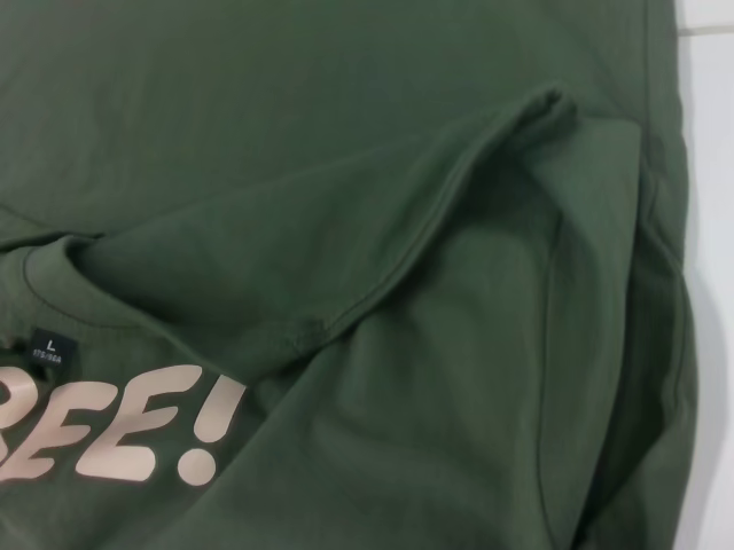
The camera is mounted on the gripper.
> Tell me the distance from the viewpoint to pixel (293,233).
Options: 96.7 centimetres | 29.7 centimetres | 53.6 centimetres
29.7 centimetres
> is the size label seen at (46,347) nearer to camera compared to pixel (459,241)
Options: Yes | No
No
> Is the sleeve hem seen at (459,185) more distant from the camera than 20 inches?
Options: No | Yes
No
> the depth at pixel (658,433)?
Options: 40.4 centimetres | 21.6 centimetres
21.6 centimetres
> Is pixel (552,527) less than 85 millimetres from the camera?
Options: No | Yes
No
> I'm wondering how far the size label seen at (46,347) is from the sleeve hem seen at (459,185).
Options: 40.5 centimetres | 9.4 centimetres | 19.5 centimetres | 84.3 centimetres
19.5 centimetres
